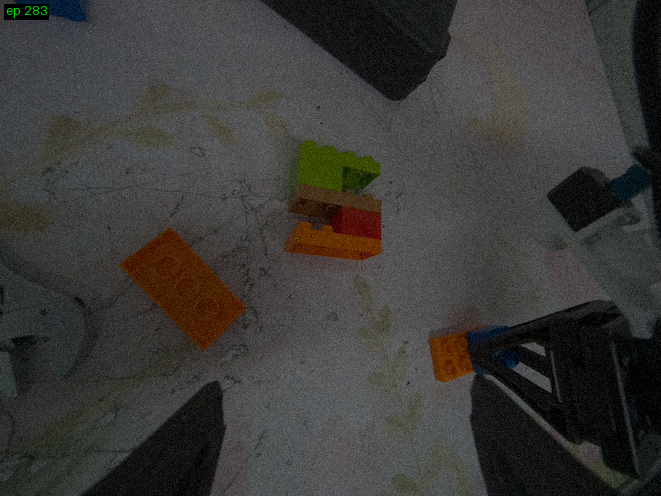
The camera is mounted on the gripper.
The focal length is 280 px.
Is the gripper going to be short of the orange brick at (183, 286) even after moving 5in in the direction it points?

no

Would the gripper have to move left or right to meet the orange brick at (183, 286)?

left

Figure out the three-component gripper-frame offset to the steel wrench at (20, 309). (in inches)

6.1in to the left; 0.0in up; 1.7in forward

